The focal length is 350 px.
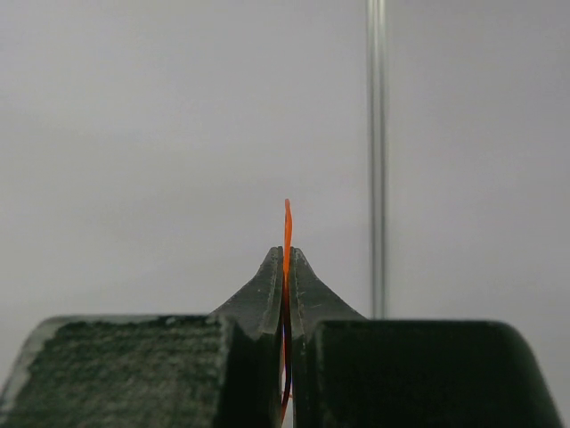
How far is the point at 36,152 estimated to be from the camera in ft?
1.662

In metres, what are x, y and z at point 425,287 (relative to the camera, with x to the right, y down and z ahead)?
(0.277, 0.145, 0.705)

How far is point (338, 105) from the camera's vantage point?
701 millimetres

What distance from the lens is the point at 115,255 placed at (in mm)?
580

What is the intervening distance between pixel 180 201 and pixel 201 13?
1.028 ft

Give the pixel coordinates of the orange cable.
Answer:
(287, 223)

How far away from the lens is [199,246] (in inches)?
25.06

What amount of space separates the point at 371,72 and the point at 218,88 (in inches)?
12.70

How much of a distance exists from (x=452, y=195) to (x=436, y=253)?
11.9cm

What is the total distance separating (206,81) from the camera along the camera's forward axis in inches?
23.18

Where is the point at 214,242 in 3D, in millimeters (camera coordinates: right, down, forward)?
(-139, 48, 647)

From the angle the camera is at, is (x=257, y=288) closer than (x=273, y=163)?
Yes

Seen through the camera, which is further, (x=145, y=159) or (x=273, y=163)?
(x=273, y=163)

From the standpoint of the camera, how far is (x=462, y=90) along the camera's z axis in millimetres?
573

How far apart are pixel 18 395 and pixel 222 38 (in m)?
0.647

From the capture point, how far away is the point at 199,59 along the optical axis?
57.8 centimetres

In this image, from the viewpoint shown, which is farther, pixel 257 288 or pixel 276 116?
pixel 276 116

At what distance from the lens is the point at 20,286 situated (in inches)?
20.90
